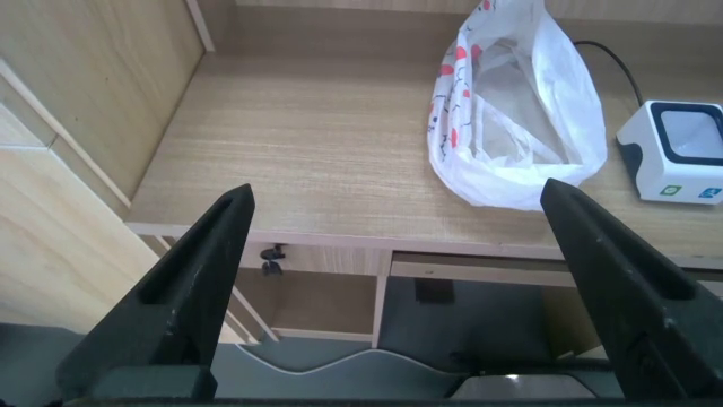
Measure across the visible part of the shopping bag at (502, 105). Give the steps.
Real span: about 20.6 cm
Opposite edges: (430, 105), (601, 105)
Span in pixels = 601 - 430 = 171 px
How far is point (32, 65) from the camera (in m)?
0.314
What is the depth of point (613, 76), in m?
0.589
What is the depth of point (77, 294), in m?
0.710
